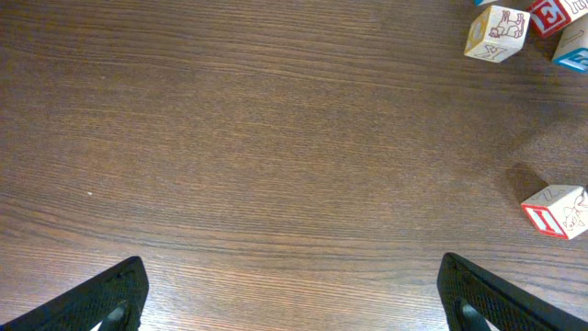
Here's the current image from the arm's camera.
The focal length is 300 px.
Relative to my fingers, the pale block near (556, 207) is on my right.
Only counting the approach direction, the pale block near (556, 207) is forward of the fingertip plane by 12.2cm.
